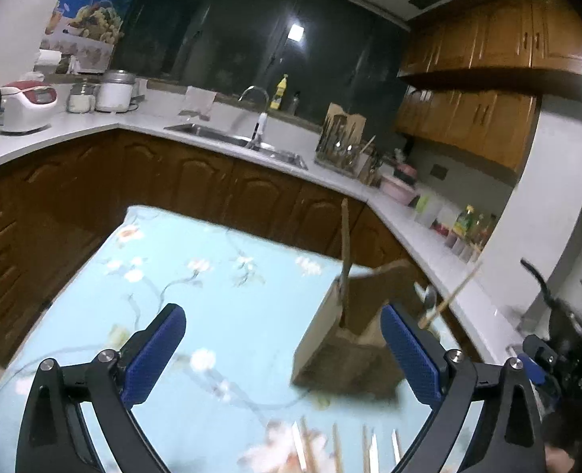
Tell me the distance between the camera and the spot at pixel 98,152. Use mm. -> 899 mm
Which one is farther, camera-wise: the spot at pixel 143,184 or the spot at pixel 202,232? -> the spot at pixel 143,184
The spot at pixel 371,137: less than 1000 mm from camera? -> no
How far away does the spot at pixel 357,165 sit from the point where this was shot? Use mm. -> 1630 mm
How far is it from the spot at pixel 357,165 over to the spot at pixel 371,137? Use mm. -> 352 mm
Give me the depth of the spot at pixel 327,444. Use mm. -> 210 mm
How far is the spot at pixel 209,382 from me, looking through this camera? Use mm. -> 239 mm
